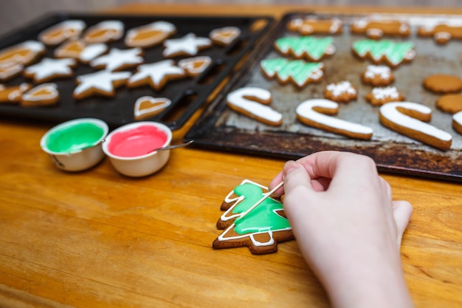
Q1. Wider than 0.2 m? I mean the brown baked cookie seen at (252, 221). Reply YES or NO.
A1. NO.

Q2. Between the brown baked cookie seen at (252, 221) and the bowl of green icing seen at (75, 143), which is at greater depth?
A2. The bowl of green icing.

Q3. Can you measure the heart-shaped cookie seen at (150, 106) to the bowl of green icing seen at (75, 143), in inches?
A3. 4 in.

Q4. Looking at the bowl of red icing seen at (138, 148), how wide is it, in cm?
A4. 7 cm.

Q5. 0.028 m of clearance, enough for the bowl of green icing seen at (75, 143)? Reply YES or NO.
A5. NO.

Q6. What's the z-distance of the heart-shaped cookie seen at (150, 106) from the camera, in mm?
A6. 691 mm.

